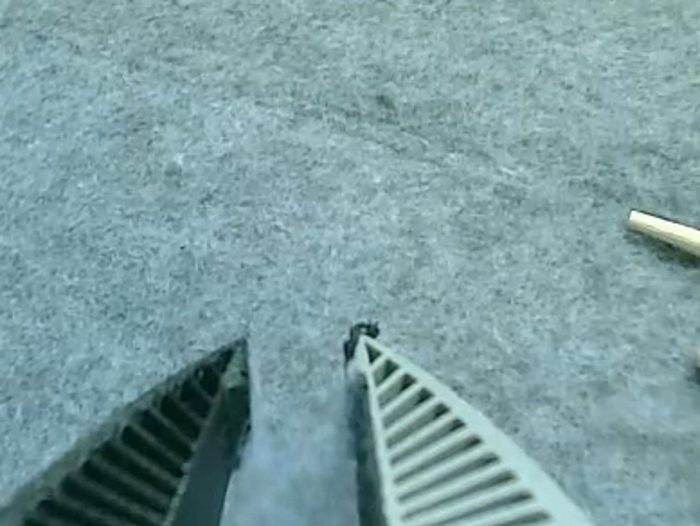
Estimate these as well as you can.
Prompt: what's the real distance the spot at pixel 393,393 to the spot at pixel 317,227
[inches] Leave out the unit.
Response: 3.6

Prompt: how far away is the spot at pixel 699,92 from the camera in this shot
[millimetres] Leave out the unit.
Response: 221

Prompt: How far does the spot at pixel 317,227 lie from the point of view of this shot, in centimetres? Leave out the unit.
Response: 21.5

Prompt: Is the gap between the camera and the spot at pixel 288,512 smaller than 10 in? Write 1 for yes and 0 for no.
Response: 1

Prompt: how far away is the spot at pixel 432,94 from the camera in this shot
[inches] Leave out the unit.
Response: 9.1

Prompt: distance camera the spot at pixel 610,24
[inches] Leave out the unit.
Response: 9.3

